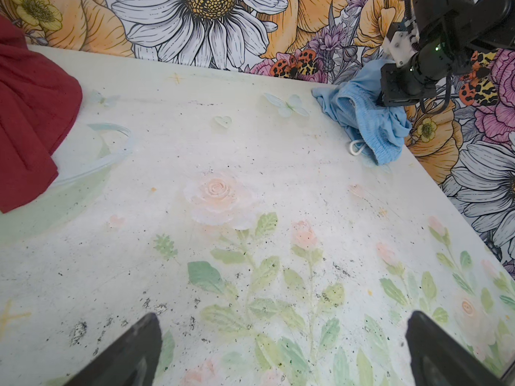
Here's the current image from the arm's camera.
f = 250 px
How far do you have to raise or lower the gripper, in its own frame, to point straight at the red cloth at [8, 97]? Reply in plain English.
It's 44 mm up.
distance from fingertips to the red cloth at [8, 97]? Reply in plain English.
I'd put it at 409 mm.
